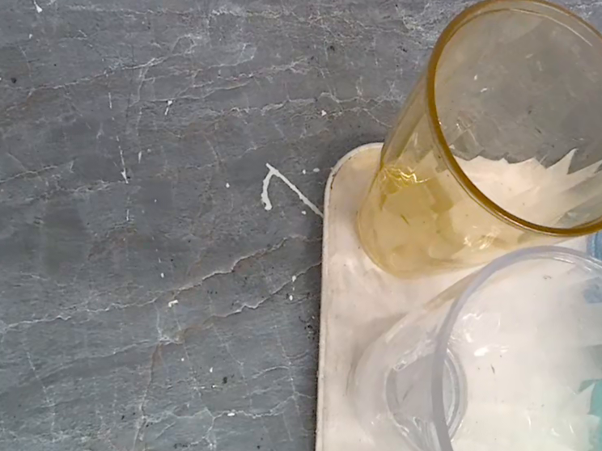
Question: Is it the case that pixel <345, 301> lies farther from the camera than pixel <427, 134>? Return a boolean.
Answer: True

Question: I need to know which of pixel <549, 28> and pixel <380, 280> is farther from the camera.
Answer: Pixel <380, 280>.

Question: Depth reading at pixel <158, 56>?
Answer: Around 0.315m.

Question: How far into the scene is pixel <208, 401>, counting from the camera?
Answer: Around 0.274m.

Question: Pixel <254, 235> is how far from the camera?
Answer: Around 0.297m.

